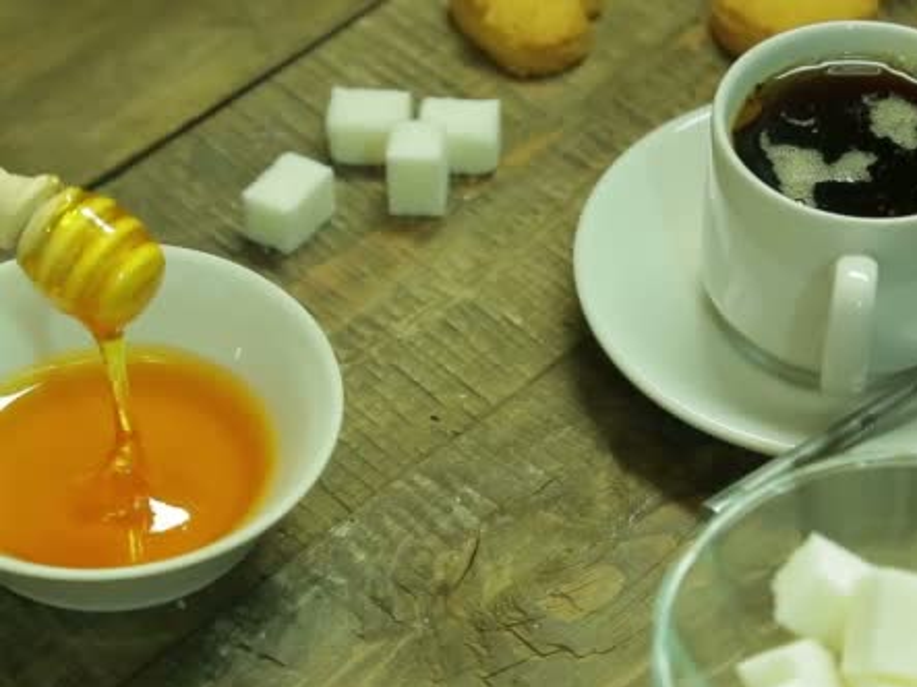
how far is the white saucer at (x=760, y=402) from the white ceramic cup at (x=847, y=259) in real life
(Unit: inches)
approx. 2.0 inches
